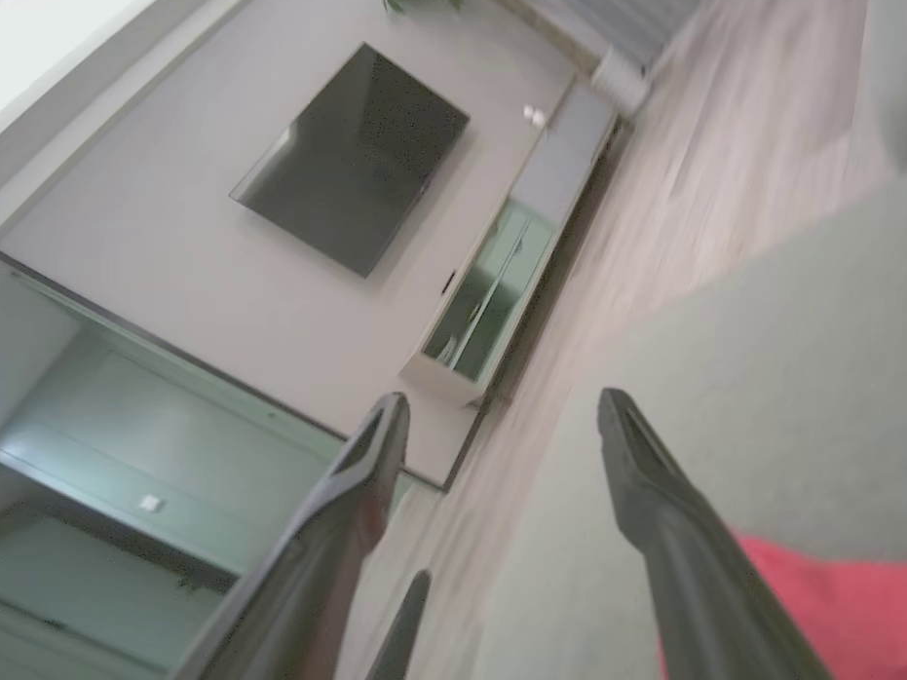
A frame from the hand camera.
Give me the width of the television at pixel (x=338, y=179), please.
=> roughly 73.0 centimetres
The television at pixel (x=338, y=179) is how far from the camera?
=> roughly 247.1 centimetres
